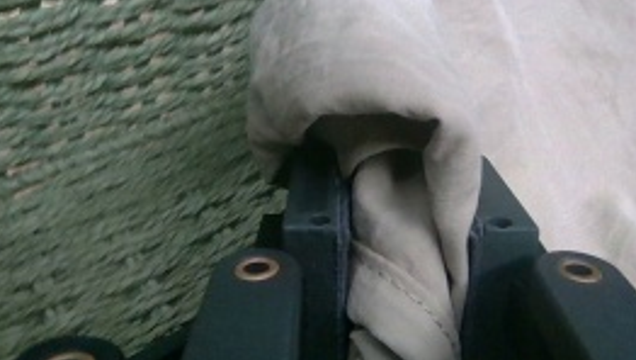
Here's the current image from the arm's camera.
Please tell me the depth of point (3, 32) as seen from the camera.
138 millimetres
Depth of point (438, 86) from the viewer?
81 millimetres
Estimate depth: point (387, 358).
80 millimetres
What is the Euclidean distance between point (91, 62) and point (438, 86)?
119 millimetres
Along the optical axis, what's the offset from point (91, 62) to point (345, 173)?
-66 millimetres
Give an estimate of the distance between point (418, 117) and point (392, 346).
35 millimetres
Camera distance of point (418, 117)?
81 millimetres
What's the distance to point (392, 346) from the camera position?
78 millimetres
